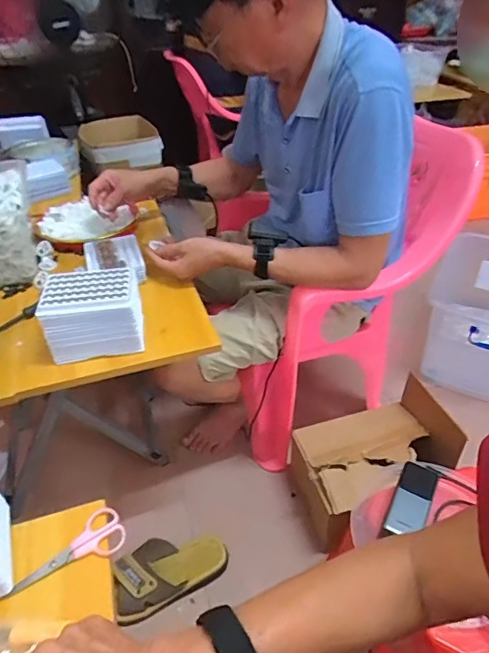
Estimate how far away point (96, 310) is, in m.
0.62
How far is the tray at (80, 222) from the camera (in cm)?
95.9
